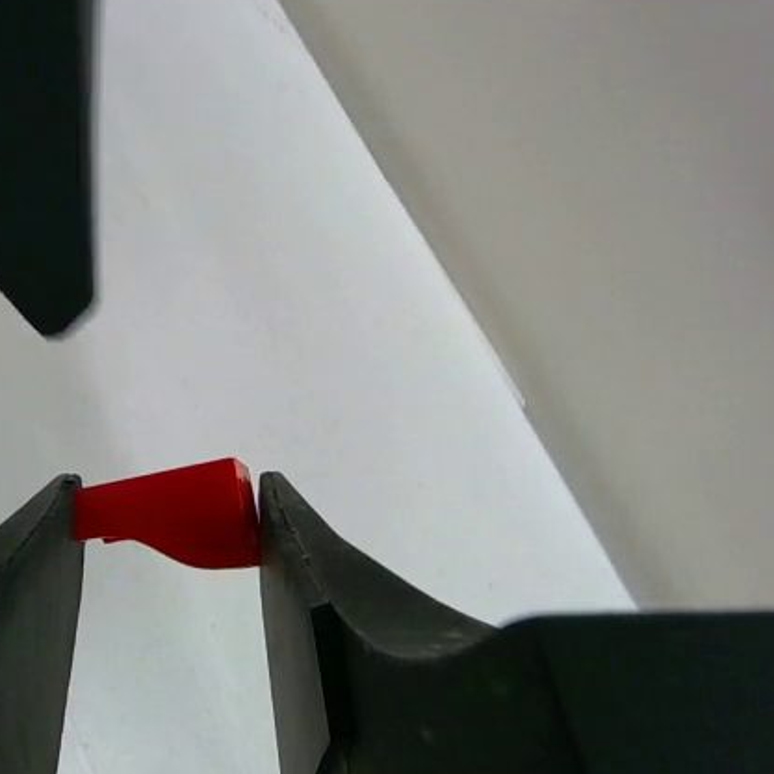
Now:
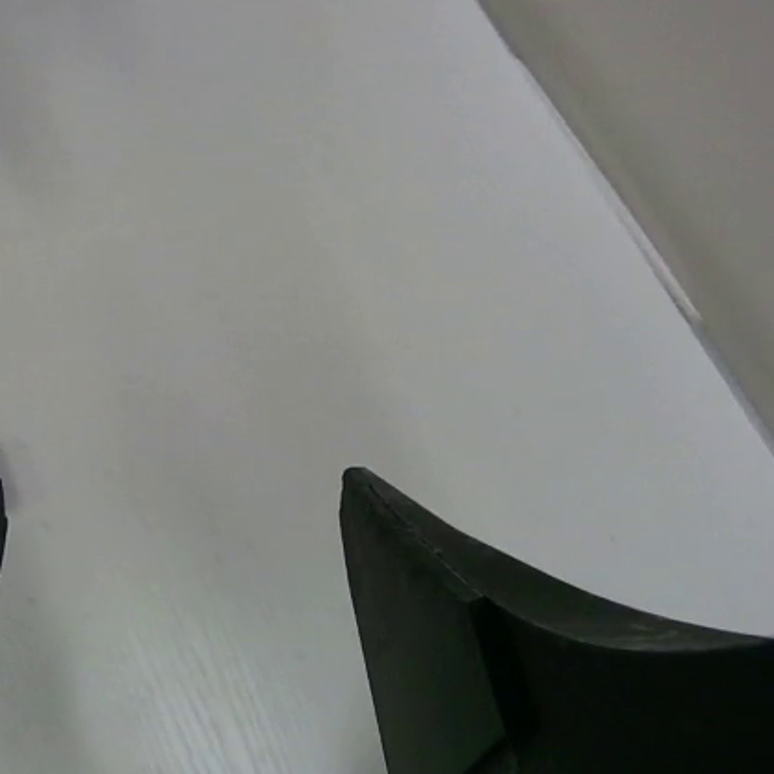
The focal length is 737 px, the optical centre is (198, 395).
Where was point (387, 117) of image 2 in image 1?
[302, 227]
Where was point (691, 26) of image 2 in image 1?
[522, 183]
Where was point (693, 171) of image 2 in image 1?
[521, 290]
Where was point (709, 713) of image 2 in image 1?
on the gripper
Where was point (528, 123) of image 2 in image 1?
[402, 240]
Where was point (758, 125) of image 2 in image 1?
[568, 263]
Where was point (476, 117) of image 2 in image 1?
[366, 232]
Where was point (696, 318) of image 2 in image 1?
[523, 404]
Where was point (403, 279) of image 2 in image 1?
[329, 370]
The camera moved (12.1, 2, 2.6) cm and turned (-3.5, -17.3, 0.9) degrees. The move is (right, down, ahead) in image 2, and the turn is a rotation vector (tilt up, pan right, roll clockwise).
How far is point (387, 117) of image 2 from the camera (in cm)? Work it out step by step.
In image 1: (302, 227)
Lens distortion: small
Without the rotation = (302, 227) rotated by (3.5, 17.3, -0.9) degrees = (548, 156)
Shift in x = 548 - 387 = 161 px
Pixels from centre = 548 - 198 = 350 px
Depth = (focal length × move right - pixels from centre × move ahead) / shift = (737 × 12.1 - 350 × 2.6) / 161 = (8917.7 - 910) / 161 = 8007.7 / 161 = 49.7 cm
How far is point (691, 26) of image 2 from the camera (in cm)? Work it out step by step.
In image 1: (522, 183)
Lens distortion: small
Without the rotation = (522, 183) rotated by (3.5, 17.3, -0.9) degrees = (847, 73)
Shift in x = 847 - 691 = 156 px
Pixels from centre = 847 - 198 = 649 px
Depth = (focal length × move right - pixels from centre × move ahead) / shift = (737 × 12.1 - 649 × 2.6) / 156 = (8917.7 - 1687.4) / 156 = 7230.3 / 156 = 46.3 cm
